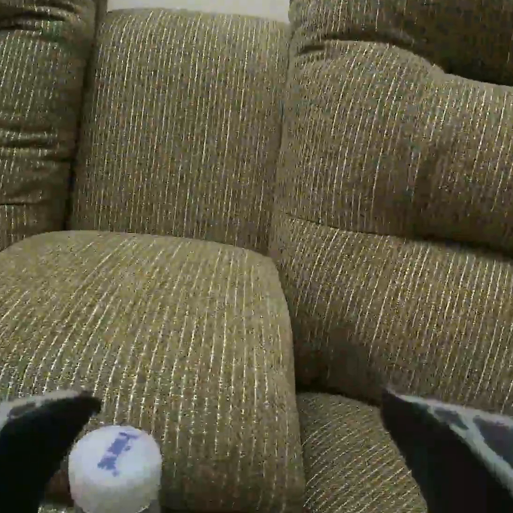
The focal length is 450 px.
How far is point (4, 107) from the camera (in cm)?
54.3
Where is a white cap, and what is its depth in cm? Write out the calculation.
Position in the image: (112, 461)
Edges: (68, 472), (160, 472)
Size in pixels = 160 − 68 = 92 px
Physical size ≈ 3.4 cm
Depth = focal length × physical size ÷ size in pixels = 450 × 3.4 ÷ 92 = 16.6 cm
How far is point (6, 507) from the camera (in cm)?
7.9
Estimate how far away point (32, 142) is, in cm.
56.3
